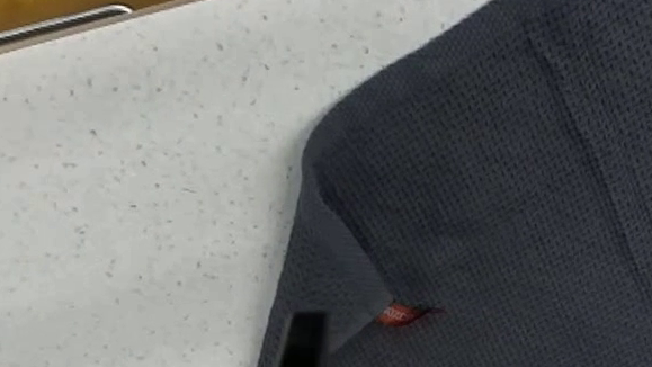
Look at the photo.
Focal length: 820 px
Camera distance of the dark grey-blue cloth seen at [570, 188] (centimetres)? I'd estimate 43.6 cm.
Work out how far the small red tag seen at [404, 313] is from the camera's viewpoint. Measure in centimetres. Roughly 46.0 cm.
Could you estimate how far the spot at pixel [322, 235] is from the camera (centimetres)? Estimated at 41.6 cm.
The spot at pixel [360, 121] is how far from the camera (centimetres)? That's 42.3 cm.
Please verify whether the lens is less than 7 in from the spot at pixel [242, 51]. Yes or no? No
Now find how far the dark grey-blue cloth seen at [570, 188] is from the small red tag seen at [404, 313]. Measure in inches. Straight line: 4.5 in.
